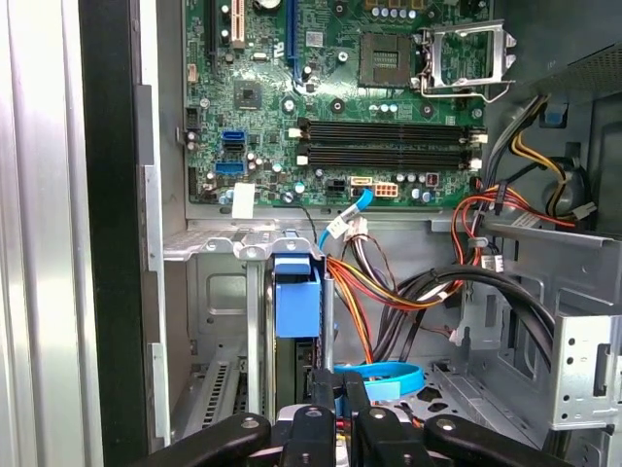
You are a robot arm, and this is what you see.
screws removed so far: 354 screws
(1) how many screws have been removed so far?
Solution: 354 screws
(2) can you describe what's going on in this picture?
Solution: a robot gripper with black fingers is reaching into a desktop computer with its side off. a green motherboard sits at the top, with bundles of black, red, orange and yellow wires below and to the right of it. there are also some bright blue parts near the middle, and bare metal framing all around.
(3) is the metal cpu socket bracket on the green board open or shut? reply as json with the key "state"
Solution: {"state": "open"}
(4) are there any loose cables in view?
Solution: yes, several bundles of them
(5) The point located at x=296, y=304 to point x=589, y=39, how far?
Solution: Approx. 0.23 m
